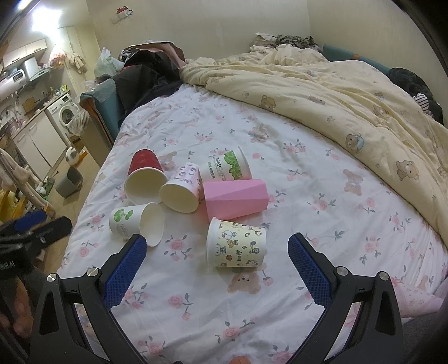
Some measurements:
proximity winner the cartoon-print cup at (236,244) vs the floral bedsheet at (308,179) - The cartoon-print cup.
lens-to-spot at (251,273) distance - 21.4 cm.
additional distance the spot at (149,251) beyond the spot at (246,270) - 4.0 cm.
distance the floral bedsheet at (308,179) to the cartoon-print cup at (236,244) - 21.1 cm.
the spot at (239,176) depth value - 28.6 cm.
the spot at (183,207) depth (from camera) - 30.0 cm.
